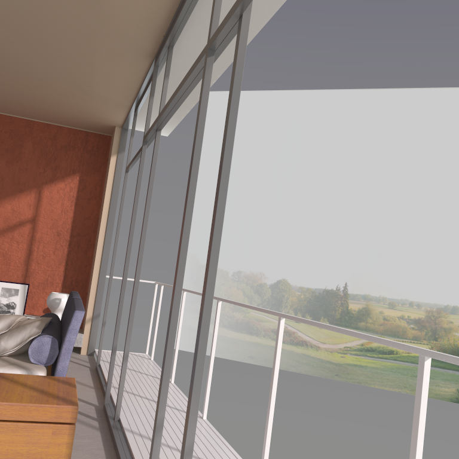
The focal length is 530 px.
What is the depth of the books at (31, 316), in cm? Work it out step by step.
Opposite edges: (24, 315), (41, 316)
Actual size ≈ 21.8 cm
Apparent size = √((41 − 24)² + (316 − 315)²) = 17 px
Depth = focal length × actual size ÷ apparent size = 530 × 21.8 ÷ 17 = 679.6 cm
